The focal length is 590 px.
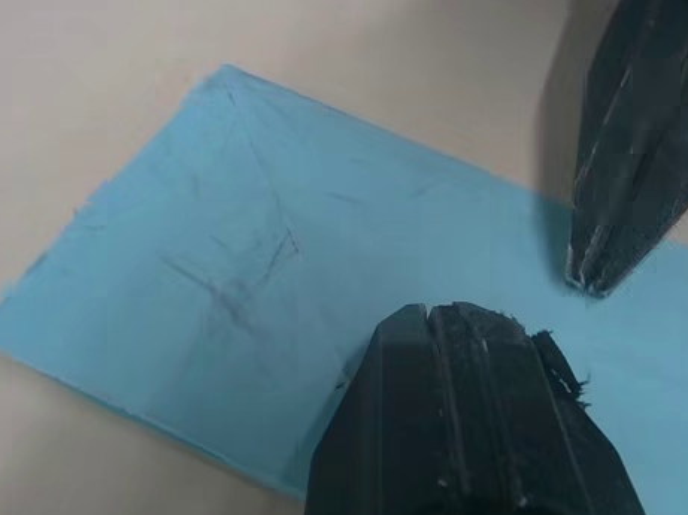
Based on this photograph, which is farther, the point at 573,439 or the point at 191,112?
the point at 191,112

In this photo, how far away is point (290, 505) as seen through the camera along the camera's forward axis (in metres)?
0.083

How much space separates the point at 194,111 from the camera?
12.2 centimetres

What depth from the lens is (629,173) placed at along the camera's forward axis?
92mm

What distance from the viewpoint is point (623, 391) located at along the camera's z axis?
8.9 cm

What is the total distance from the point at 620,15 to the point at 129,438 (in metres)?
0.111

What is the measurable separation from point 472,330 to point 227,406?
0.039 meters

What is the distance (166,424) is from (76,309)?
2.5 centimetres

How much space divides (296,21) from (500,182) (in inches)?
2.63

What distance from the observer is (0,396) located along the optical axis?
9.5 cm

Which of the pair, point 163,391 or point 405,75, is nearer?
point 163,391

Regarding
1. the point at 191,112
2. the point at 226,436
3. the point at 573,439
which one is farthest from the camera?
the point at 191,112

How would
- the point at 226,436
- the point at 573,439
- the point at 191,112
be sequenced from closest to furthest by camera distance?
the point at 573,439 → the point at 226,436 → the point at 191,112

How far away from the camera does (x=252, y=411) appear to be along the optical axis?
8.9 cm

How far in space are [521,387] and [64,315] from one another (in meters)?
0.073

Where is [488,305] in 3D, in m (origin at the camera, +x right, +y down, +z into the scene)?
(0.025, 0.008, 0.098)

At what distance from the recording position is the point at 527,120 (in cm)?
12.2

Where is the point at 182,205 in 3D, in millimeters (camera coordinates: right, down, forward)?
(-29, -9, 109)

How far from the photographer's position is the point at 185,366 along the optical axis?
0.093 metres

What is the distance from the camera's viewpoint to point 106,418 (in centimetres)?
9.1

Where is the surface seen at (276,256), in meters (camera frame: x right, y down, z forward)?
(-0.011, 0.000, 0.103)

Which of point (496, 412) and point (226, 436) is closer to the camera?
point (496, 412)

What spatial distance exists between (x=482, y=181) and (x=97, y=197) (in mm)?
72
